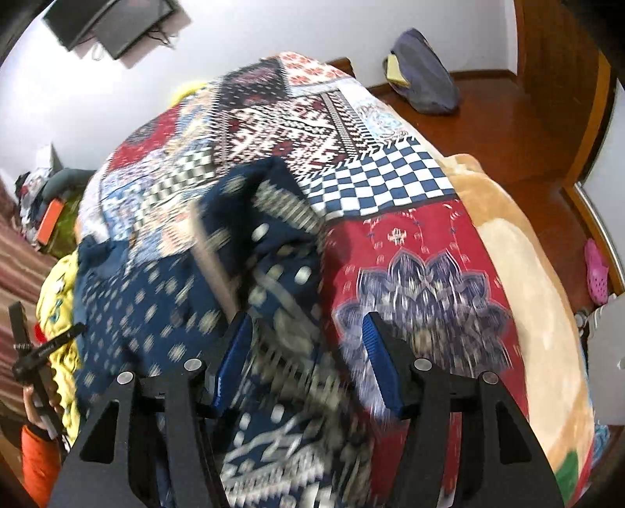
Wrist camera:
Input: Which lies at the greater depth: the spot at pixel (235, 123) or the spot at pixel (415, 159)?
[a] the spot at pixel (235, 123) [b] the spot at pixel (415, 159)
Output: a
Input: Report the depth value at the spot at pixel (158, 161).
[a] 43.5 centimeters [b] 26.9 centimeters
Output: a
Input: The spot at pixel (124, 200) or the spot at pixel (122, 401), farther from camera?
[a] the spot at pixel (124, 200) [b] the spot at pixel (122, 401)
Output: a
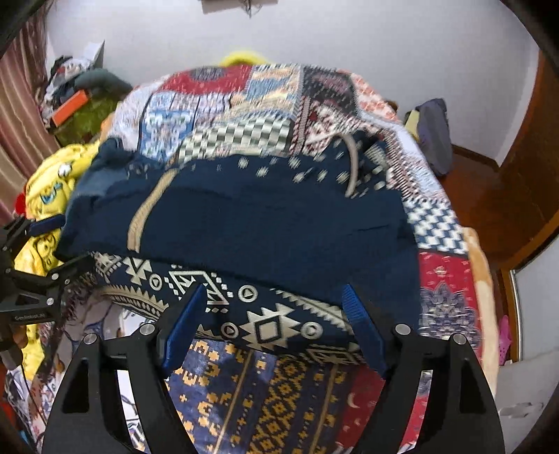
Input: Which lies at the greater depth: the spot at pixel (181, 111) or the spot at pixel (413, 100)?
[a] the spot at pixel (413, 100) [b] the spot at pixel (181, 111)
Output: a
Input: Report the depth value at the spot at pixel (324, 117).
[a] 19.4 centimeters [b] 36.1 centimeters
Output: b
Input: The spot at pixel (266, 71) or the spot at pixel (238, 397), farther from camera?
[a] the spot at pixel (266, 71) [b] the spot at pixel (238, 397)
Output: a
